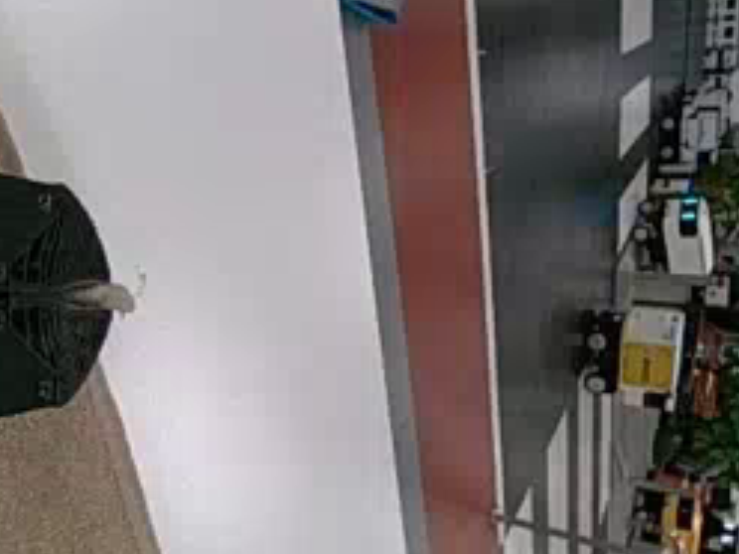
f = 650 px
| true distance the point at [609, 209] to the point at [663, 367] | 158 centimetres. |
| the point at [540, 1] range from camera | 371 centimetres. |
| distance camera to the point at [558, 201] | 434 centimetres. |
